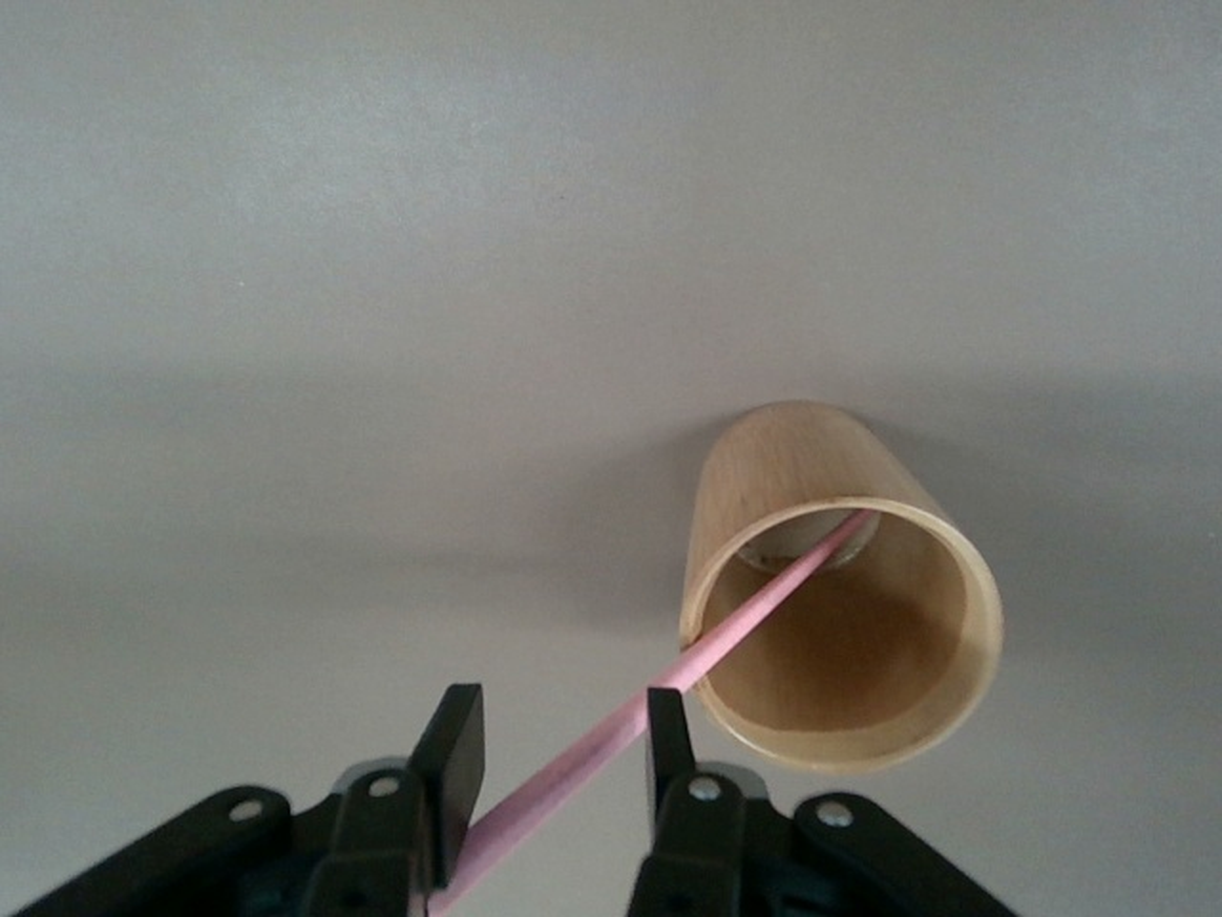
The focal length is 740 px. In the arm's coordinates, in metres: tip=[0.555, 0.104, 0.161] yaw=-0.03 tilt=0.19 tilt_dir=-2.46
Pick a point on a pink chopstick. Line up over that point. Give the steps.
Pink chopstick: at (531, 803)
Where the gripper would land: (566, 730)
Offset right in the image ≈ -0.004 m
Offset up in the image ≈ -0.005 m
Image right, in the arm's axes = (cos(yaw), sin(yaw)) = (cos(-0.03), sin(-0.03)) = (1.000, -0.030)
Image up, in the arm's axes = (-sin(yaw), cos(yaw)) = (0.030, 1.000)
Move = offset right × image right + offset up × image up = -0.004 × (1.000, -0.030) + (-0.005) × (0.030, 1.000) = (-0.004, -0.005) m
New position = tip + move = (0.555, 0.104) + (-0.004, -0.005) = (0.551, 0.099) m
Length of the move = √((-0.004)² + (-0.005)²) = 0.006 m
Lined up already (within 0.02 m)? 0.006 < 0.02, so yes
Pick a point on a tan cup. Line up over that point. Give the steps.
Tan cup: at (881, 654)
Where the gripper would land: (566, 730)
Offset right in the image ≈ 0.085 m
Offset up in the image ≈ -0.019 m, after correcting for the viewing angle (in raw pixels, the point is above the landing spot)
Image right, in the arm's axes = (cos(yaw), sin(yaw)) = (cos(-0.03), sin(-0.03)) = (1.000, -0.030)
Image up, in the arm's axes = (-sin(yaw), cos(yaw)) = (0.030, 1.000)
Move = offset right × image right + offset up × image up = 0.085 × (1.000, -0.030) + (-0.019) × (0.030, 1.000) = (0.084, -0.022) m
New position = tip + move = (0.555, 0.104) + (0.084, -0.022) = (0.639, 0.082) m
Length of the move = √(0.084² + (-0.022)²) = 0.087 m
Lined up already (within 0.02 m)? 0.087 ≥ 0.02, so no
